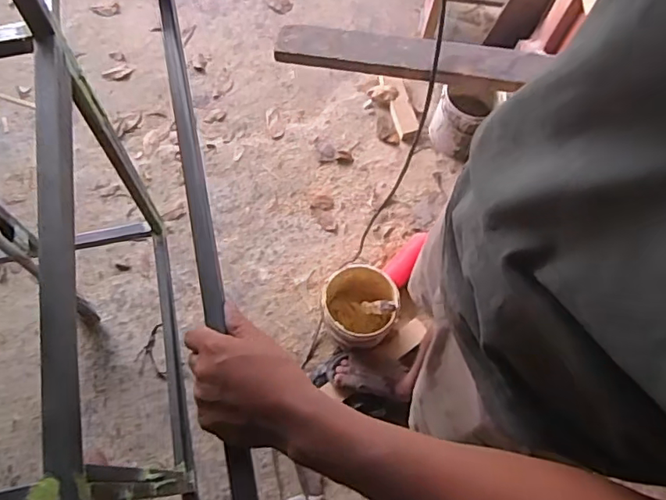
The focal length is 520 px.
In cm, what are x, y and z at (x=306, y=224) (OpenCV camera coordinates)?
(-8.3, -7.7, 159.2)

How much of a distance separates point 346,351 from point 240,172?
25.78 inches

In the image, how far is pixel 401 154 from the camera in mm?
1696

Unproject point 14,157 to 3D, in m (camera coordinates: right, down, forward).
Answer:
(-1.025, -0.298, 1.612)

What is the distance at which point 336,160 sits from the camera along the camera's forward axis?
5.477ft

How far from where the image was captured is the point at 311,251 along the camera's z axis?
5.082 ft

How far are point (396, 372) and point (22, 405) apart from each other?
0.982m

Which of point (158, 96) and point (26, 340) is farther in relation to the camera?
point (158, 96)

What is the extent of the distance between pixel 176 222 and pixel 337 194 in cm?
50.1

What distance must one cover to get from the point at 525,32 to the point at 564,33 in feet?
0.603

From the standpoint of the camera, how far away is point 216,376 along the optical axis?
41.4 cm

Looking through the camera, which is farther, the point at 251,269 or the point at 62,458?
the point at 251,269

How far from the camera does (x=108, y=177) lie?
159.9 cm

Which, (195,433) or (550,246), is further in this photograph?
(195,433)

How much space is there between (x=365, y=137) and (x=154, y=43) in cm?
83.1

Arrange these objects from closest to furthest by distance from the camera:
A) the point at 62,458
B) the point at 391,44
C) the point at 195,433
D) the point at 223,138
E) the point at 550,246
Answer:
the point at 550,246, the point at 62,458, the point at 391,44, the point at 195,433, the point at 223,138

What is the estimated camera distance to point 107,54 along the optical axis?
1799 mm

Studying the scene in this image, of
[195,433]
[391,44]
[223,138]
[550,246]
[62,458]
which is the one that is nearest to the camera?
[550,246]

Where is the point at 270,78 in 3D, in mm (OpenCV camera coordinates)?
(-215, -584, 1774)

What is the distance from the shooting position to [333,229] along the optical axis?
62.15 inches

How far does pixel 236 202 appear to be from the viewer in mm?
1600

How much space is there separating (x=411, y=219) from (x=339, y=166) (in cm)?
28.3

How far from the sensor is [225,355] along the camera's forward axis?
16.36 inches
